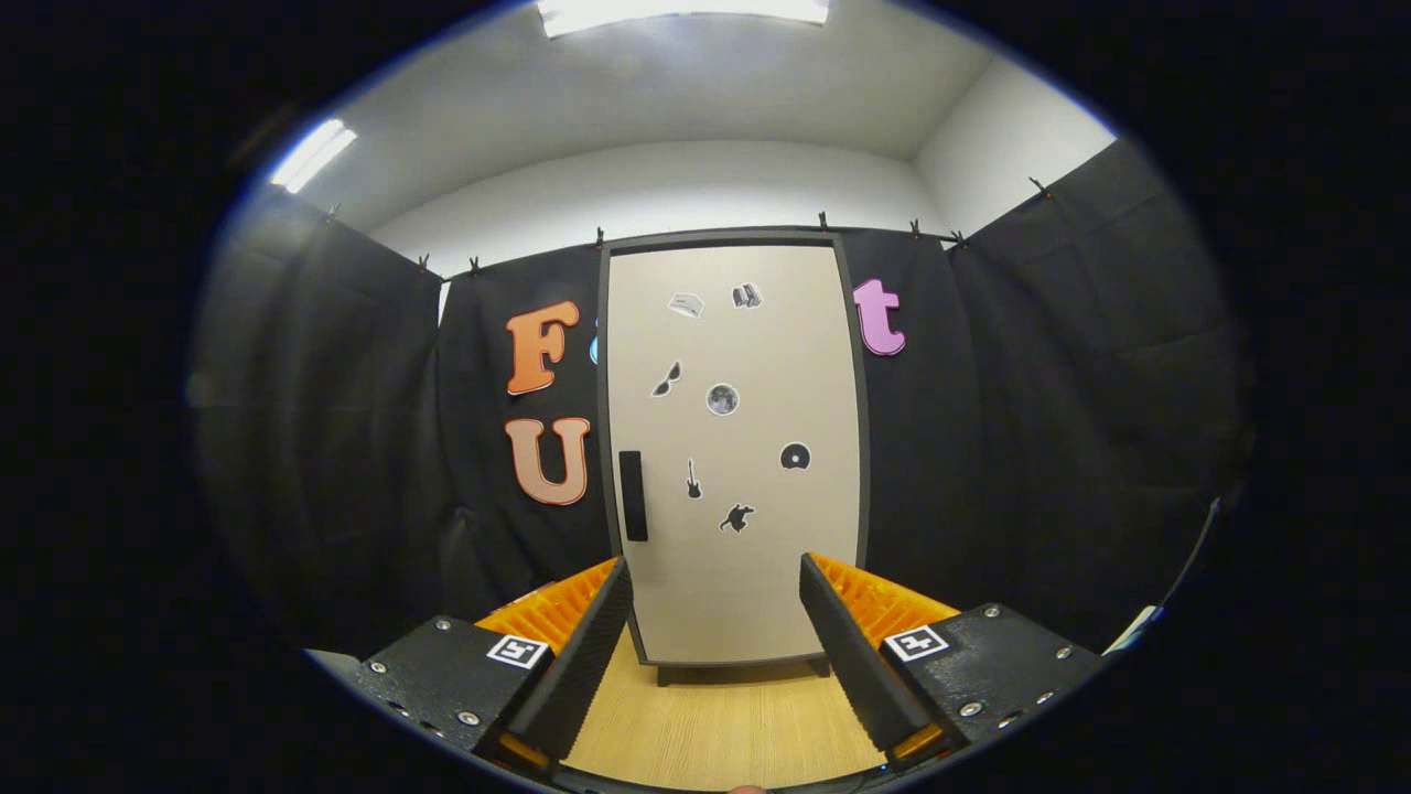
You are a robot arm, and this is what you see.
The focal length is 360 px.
Question: Give a pixel on the black vertical handle, and its distance along the optical axis in cm.
Answer: (633, 494), 47.7 cm

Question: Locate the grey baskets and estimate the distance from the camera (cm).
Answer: I can't see the grey baskets here.

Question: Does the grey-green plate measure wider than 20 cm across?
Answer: I'd need a view that shows the grey-green plate, and this one doesn't.

